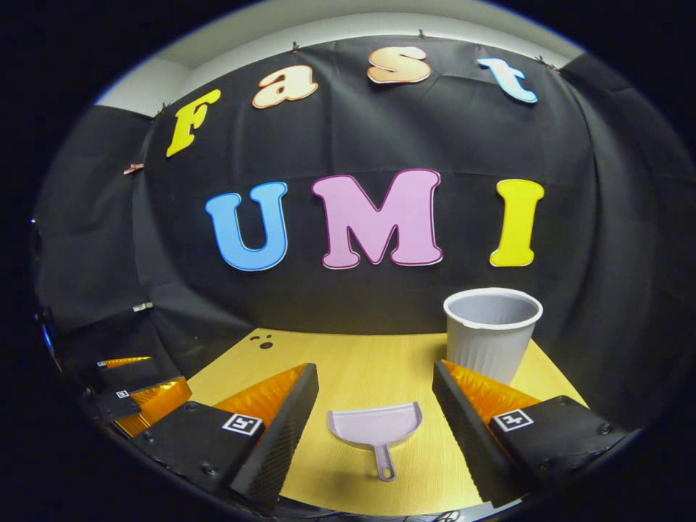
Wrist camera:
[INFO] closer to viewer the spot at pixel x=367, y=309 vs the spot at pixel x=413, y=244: The spot at pixel x=413, y=244.
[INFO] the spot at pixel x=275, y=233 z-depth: 659mm.
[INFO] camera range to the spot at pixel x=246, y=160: 602mm.
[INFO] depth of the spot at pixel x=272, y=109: 541mm.
